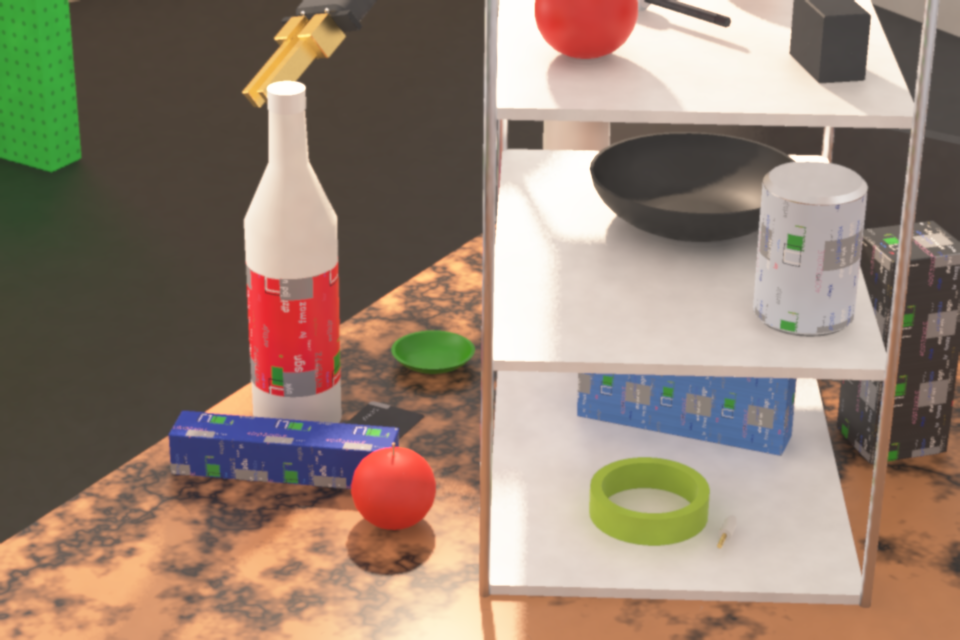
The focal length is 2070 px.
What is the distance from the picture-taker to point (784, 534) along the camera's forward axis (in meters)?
1.611

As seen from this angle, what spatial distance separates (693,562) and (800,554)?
8.4 centimetres

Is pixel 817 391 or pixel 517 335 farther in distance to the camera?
pixel 817 391

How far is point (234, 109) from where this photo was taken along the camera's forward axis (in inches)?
173.22

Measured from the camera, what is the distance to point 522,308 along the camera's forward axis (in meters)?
1.533

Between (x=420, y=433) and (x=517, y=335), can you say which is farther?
(x=420, y=433)

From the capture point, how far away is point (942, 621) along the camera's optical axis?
59.94 inches

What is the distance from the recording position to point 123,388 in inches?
129.51

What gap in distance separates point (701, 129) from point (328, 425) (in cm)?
70.1

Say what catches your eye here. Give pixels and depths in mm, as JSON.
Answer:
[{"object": "box", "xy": [273, 448], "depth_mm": 1674}, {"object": "can", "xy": [809, 248], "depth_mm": 1461}]

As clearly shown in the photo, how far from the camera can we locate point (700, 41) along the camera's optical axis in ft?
4.914

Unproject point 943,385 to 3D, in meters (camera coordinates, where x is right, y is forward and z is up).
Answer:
(0.383, 1.710, -0.054)

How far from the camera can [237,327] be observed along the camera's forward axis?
348.5cm

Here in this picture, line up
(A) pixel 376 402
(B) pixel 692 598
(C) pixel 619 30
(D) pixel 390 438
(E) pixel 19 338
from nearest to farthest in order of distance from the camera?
(C) pixel 619 30
(B) pixel 692 598
(D) pixel 390 438
(A) pixel 376 402
(E) pixel 19 338

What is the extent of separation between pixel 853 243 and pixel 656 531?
27.9 cm

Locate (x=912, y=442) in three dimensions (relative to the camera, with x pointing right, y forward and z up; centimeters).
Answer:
(36.1, 172.7, -10.2)

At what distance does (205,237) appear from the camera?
3811mm

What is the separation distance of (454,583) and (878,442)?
1.098ft
